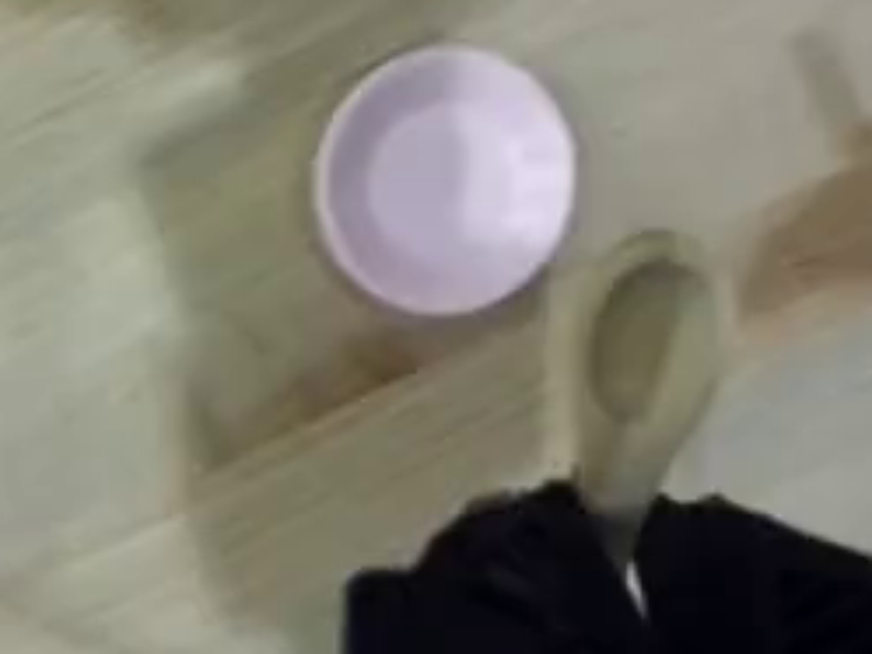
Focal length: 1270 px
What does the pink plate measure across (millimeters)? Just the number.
80
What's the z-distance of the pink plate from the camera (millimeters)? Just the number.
390
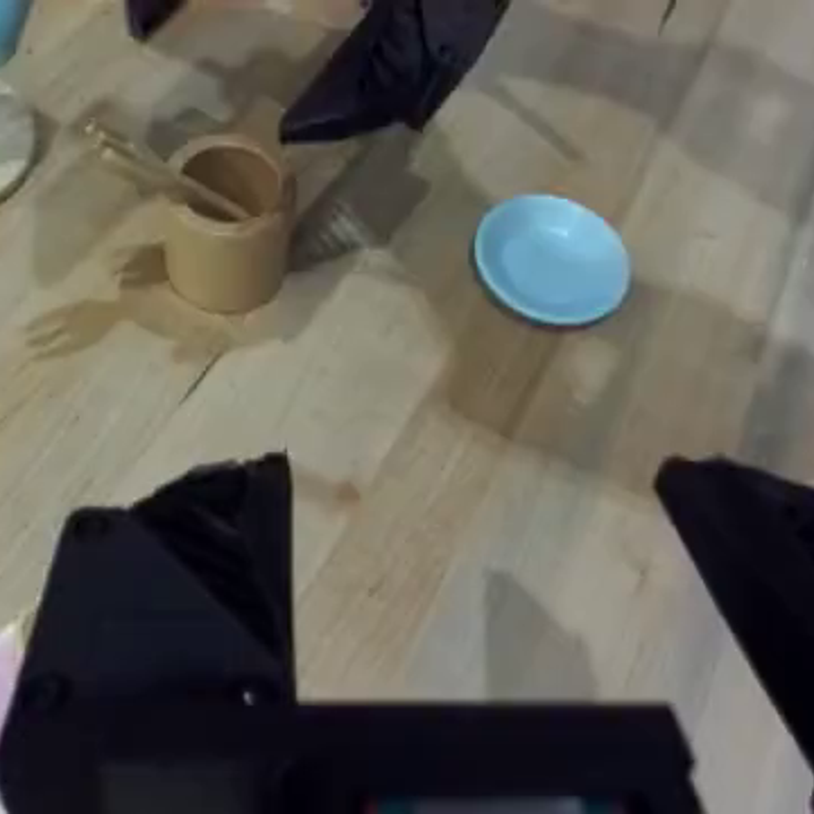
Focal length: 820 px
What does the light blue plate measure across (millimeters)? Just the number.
79
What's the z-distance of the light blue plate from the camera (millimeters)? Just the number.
422
